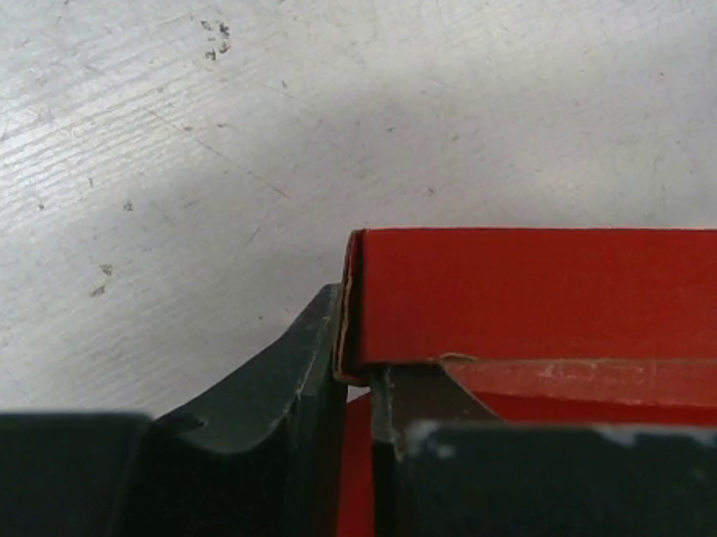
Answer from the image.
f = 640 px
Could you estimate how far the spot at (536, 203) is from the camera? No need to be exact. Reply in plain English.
The depth of the spot at (536, 203) is 23 cm.
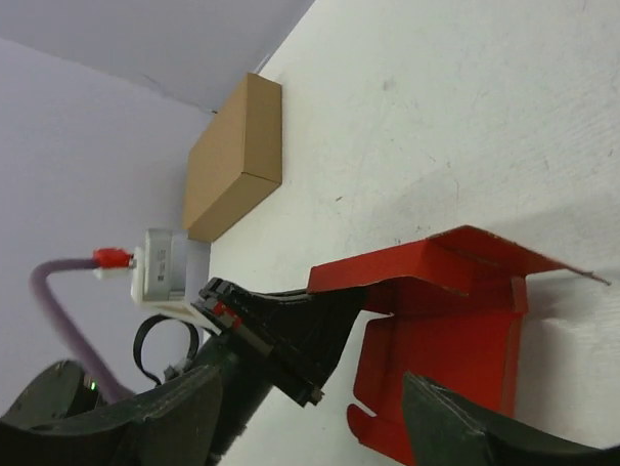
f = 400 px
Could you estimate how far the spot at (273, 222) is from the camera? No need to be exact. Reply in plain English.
The depth of the spot at (273, 222) is 57 cm.
